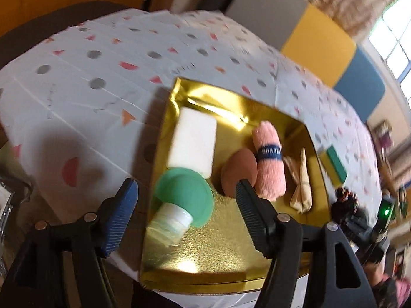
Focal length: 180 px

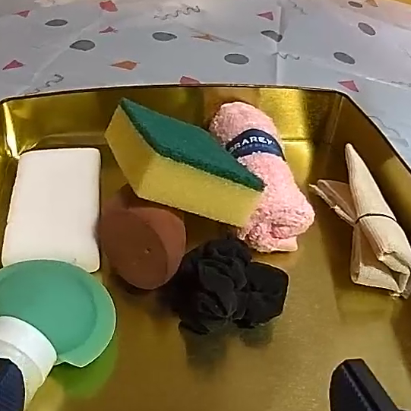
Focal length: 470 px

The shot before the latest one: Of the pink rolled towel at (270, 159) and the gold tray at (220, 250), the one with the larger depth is the pink rolled towel.
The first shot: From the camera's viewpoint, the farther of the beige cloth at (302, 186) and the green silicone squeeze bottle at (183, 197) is the beige cloth.
